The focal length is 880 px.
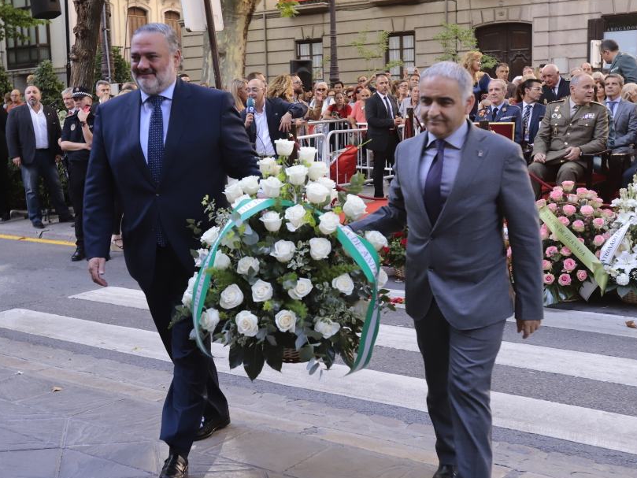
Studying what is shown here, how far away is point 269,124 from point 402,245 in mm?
3293

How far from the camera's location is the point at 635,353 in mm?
6776

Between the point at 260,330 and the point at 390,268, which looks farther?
the point at 390,268

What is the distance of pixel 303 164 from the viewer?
4.00 meters

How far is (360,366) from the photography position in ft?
12.9

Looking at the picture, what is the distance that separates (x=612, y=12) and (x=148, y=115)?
25381 millimetres

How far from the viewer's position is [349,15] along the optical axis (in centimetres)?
3218

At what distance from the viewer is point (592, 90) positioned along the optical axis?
35.1 feet

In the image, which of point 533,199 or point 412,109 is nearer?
point 533,199

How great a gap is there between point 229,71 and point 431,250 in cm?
2042

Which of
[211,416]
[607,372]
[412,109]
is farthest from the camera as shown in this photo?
[412,109]

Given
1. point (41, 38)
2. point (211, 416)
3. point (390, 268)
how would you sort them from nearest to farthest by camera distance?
1. point (211, 416)
2. point (390, 268)
3. point (41, 38)

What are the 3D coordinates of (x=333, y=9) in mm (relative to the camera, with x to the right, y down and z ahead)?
(430, -6643, 25636)

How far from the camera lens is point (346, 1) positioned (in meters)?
32.1

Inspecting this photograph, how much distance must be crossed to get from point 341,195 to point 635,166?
745 cm

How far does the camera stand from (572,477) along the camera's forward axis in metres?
4.48

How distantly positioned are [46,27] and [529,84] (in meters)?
34.6

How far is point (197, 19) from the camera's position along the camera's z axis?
35.6ft

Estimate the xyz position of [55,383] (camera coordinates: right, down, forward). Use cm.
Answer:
(-174, 96, 580)

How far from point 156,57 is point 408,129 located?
10.6 meters

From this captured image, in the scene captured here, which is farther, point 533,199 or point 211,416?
point 211,416

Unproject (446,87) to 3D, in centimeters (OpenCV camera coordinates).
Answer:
(53, -63, 368)

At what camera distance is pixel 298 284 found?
3602 mm
